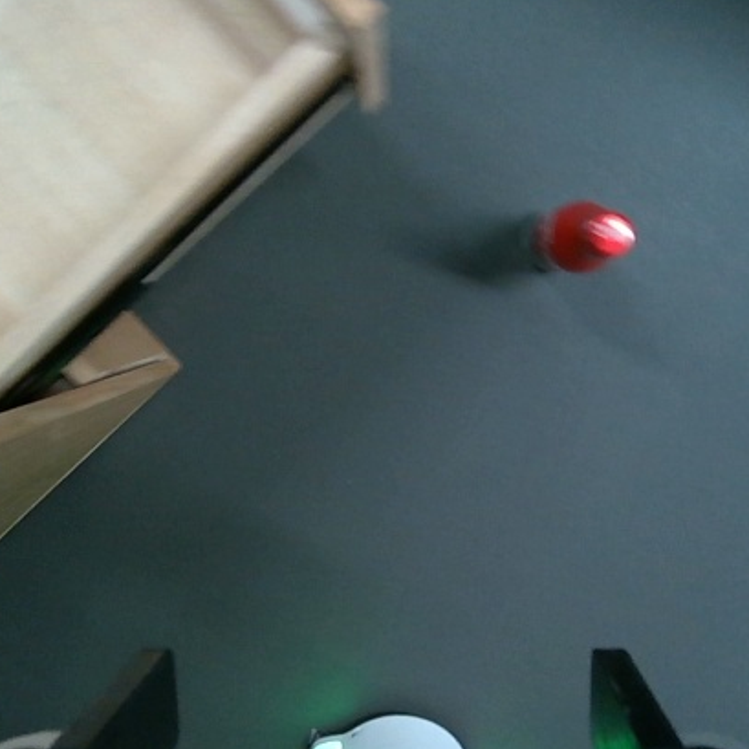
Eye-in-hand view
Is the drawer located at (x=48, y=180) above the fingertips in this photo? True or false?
True.
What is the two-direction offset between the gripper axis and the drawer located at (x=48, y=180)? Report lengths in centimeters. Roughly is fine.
Left by 18cm, then up by 15cm.
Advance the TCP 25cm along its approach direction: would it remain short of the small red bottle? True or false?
True.
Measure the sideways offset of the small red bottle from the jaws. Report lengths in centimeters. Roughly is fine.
Right by 11cm.
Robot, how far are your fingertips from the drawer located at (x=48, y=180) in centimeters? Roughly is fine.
Around 32cm.
